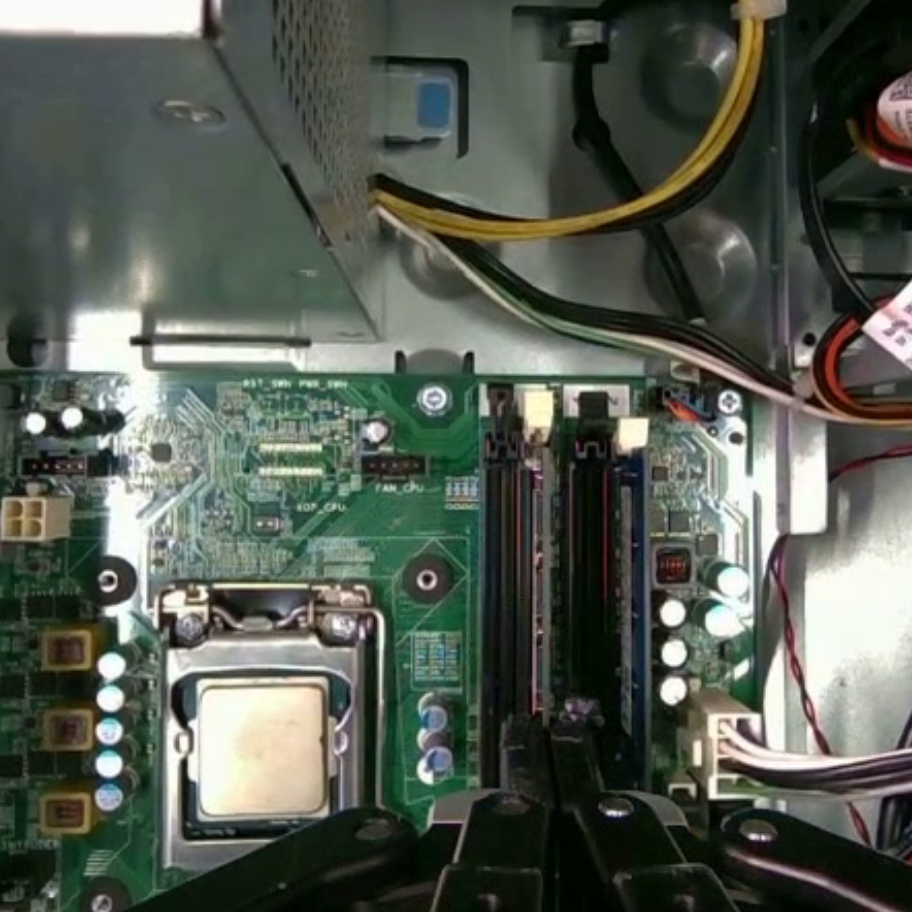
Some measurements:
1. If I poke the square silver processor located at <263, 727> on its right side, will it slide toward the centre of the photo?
no
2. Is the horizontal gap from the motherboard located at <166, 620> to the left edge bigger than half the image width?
no
